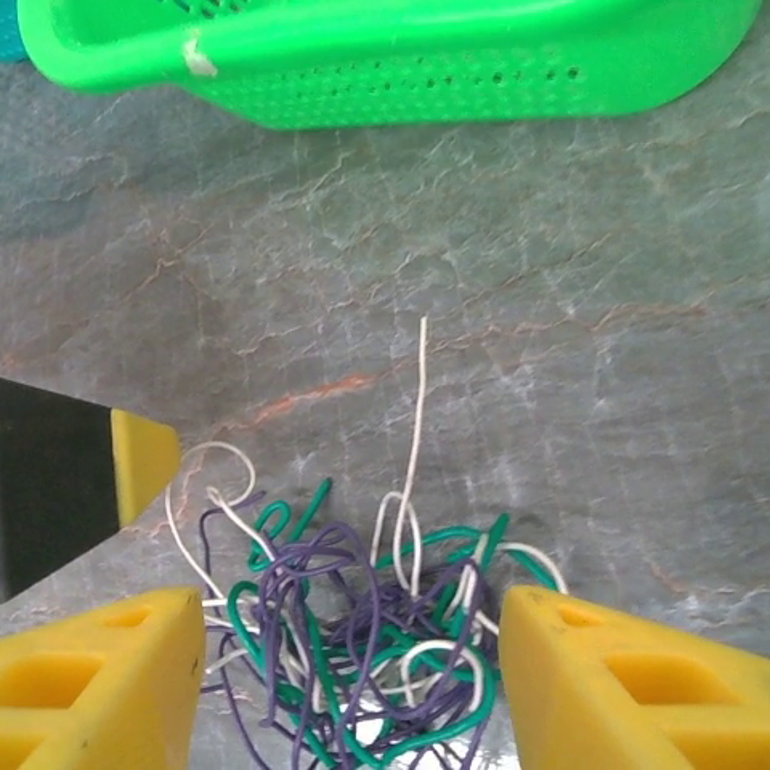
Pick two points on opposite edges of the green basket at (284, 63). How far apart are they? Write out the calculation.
Actual size ≈ 21.3 cm
Edge pixels: (37, 64), (719, 64)
Size in the image = 719 − 37 = 682 px
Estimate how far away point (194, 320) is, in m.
0.28
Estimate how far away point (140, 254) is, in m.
0.32
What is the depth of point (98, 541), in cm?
17.4
